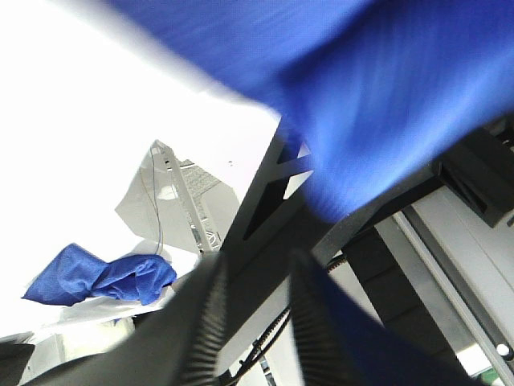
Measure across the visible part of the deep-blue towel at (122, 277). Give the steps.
Actual span ~ 24.6 cm
Edge pixels: (41, 273), (174, 280)
Span in the image = sqrt((174 - 41)**2 + (280 - 273)**2) = 133 px
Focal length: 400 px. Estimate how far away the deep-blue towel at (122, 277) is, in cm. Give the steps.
Depth = focal length * actual span / span in the image = 400 * 24.6 / 133 = 74.0 cm
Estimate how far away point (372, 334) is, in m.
0.074
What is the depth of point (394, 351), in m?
0.068
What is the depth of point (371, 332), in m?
0.075
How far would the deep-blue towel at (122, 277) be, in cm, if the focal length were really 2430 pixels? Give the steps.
Depth = focal length * actual span / span in the image = 2430 * 24.6 / 133 = 449.5 cm
